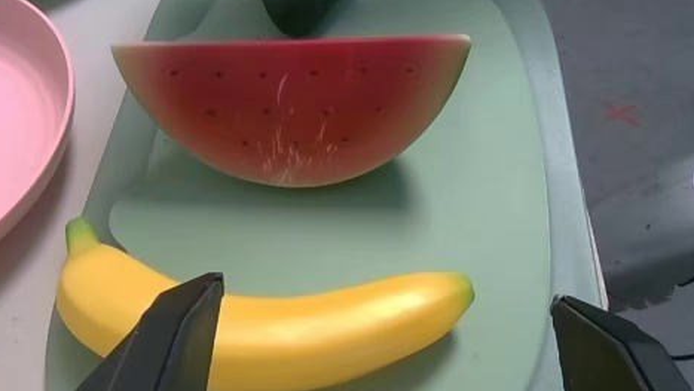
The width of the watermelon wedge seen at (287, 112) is 2.1 in.
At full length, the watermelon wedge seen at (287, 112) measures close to 4.1 in.
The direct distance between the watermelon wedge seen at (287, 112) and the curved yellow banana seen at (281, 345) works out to 3.3 in.
